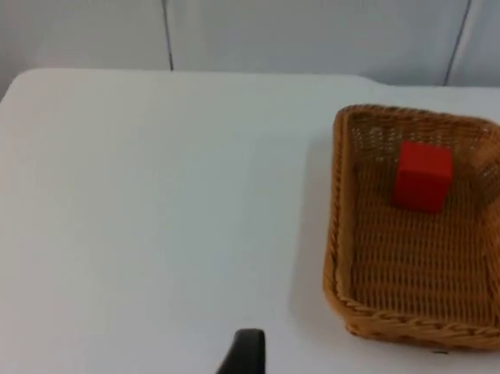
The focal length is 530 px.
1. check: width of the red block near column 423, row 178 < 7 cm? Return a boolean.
True
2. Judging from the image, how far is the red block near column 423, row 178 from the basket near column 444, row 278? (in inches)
3.9 in.
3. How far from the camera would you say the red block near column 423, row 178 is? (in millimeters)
522 mm.
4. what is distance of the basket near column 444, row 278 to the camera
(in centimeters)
49.8 cm.
